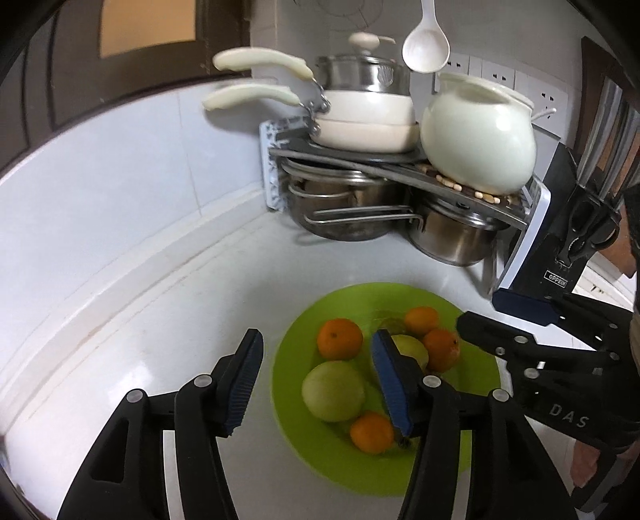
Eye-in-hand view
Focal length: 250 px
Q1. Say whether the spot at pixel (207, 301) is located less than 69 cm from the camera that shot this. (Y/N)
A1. Y

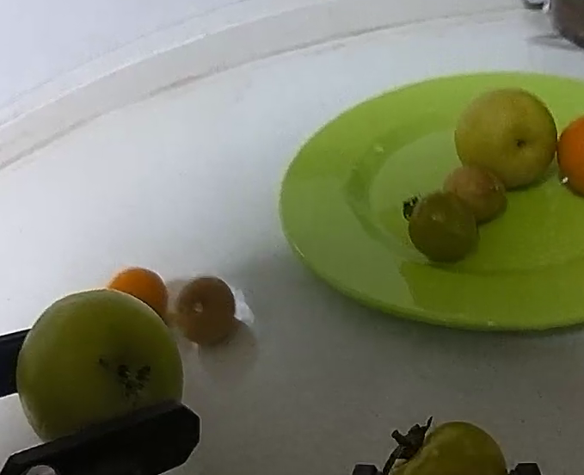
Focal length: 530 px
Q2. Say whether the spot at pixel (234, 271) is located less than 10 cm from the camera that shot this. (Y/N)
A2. N

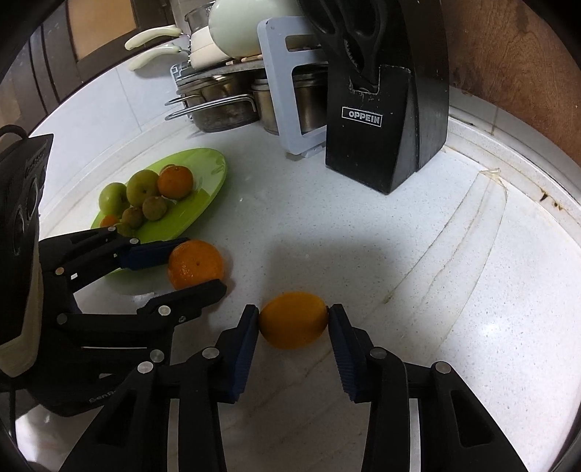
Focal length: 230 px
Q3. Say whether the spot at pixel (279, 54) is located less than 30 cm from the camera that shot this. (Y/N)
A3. Y

